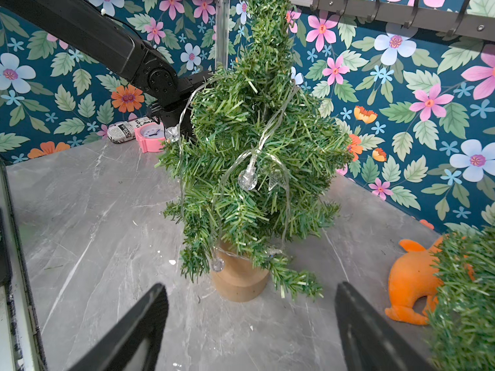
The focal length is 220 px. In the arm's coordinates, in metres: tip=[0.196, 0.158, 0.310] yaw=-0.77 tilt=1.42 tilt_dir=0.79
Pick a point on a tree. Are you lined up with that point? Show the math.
Tree: pixel (243, 219)
Where the gripper would land if lowered straight down: below the picture
Error right in the picture ~ 0.002 m
Error up in the picture ~ 0.090 m
Picture right, in the arm's axes = (cos(yaw), sin(yaw)) = (cos(-0.77), sin(-0.77)) = (0.718, -0.696)
Picture up, in the arm's axes = (-sin(yaw), cos(yaw)) = (0.696, 0.718)
Move = error right * picture right + error up * picture up = 0.002 * (0.718, -0.696) + 0.090 * (0.696, 0.718) = (0.064, 0.063) m
Target = tip + move = (0.196, 0.158) + (0.064, 0.063) = (0.260, 0.221) m
Length of the move = sqrt(0.064**2 + 0.063**2) = 0.090 m
Lined up (within 0.02 m)? 0.090 >= 0.02, so no
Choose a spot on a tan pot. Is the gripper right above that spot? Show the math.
Tan pot: pixel (240, 281)
Where the gripper would land if lowered straight down: below the picture
Error right in the picture ~ 0.015 m
Error up in the picture ~ 0.143 m
Picture right, in the arm's axes = (cos(yaw), sin(yaw)) = (cos(-0.77), sin(-0.77)) = (0.718, -0.696)
Picture up, in the arm's axes = (-sin(yaw), cos(yaw)) = (0.696, 0.718)
Move = error right * picture right + error up * picture up = 0.015 * (0.718, -0.696) + 0.143 * (0.696, 0.718) = (0.110, 0.092) m
Target = tip + move = (0.196, 0.158) + (0.110, 0.092) = (0.306, 0.250) m
Length of the move = sqrt(0.110**2 + 0.092**2) = 0.143 m
Lined up (within 0.02 m)? 0.143 >= 0.02, so no
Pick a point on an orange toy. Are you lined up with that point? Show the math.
Orange toy: pixel (414, 282)
Where the gripper would land if lowered straight down: below the picture
Error right in the picture ~ 0.314 m
Error up in the picture ~ 0.160 m
Picture right, in the arm's axes = (cos(yaw), sin(yaw)) = (cos(-0.77), sin(-0.77)) = (0.718, -0.696)
Picture up, in the arm's axes = (-sin(yaw), cos(yaw)) = (0.696, 0.718)
Move = error right * picture right + error up * picture up = 0.314 * (0.718, -0.696) + 0.160 * (0.696, 0.718) = (0.337, -0.104) m
Target = tip + move = (0.196, 0.158) + (0.337, -0.104) = (0.533, 0.054) m
Length of the move = sqrt(0.337**2 + (-0.104)**2) = 0.353 m
Lined up (within 0.02 m)? 0.353 >= 0.02, so no
